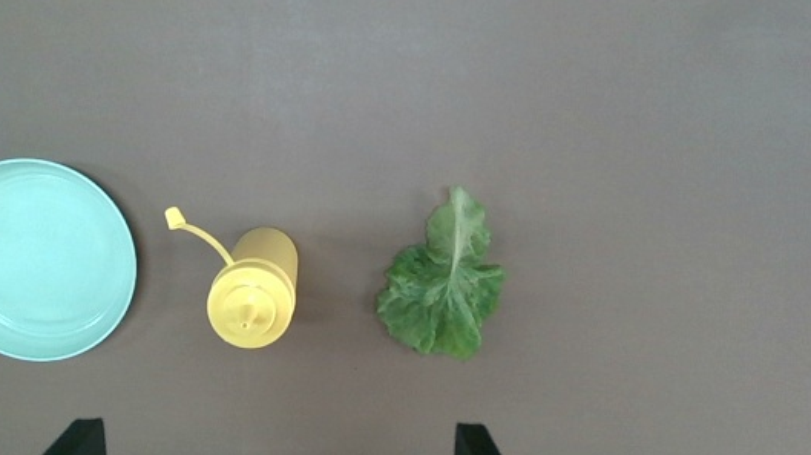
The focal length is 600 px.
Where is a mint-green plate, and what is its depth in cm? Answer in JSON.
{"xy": [34, 265], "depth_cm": 58.1}
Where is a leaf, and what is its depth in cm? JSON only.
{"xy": [436, 302], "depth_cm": 56.4}
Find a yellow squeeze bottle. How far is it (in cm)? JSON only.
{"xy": [252, 294], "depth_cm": 41.4}
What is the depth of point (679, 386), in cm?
60.4
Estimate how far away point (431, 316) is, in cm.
56.8
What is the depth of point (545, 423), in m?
0.61
